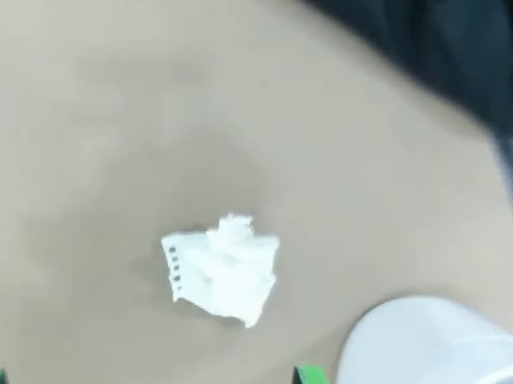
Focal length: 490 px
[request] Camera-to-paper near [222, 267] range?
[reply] 33.6 centimetres
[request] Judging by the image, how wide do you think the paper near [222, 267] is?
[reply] 8.2 centimetres
